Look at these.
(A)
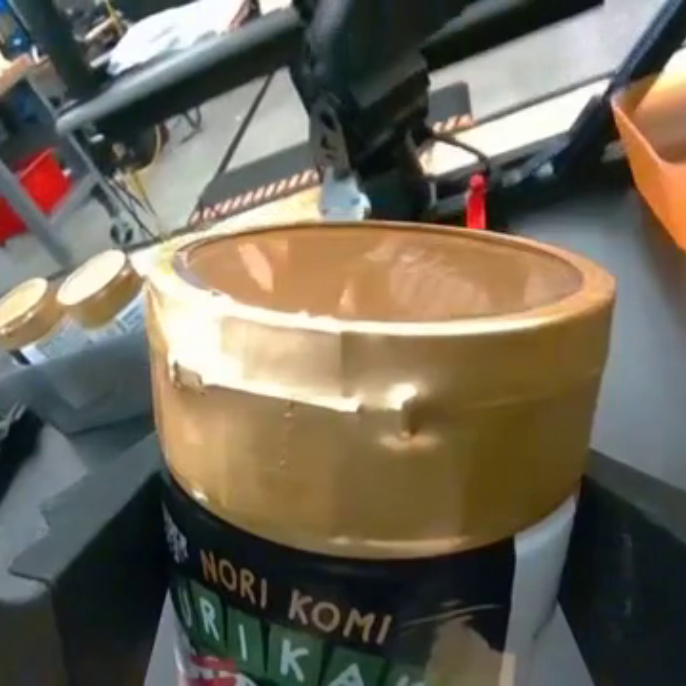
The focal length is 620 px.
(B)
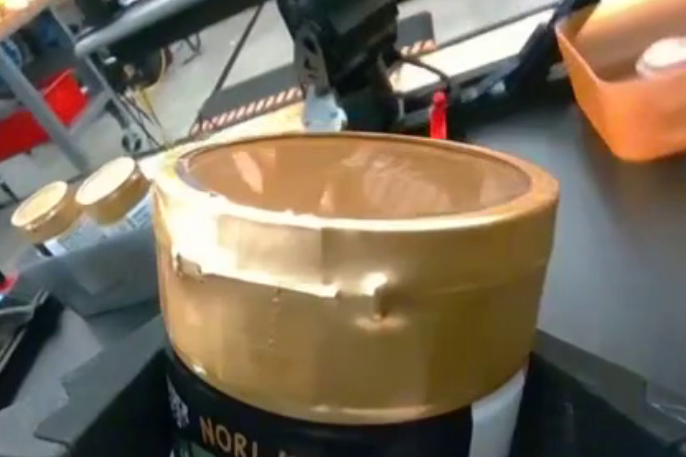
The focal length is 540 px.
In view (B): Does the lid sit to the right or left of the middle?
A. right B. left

B

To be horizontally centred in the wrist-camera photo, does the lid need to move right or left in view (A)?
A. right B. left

A

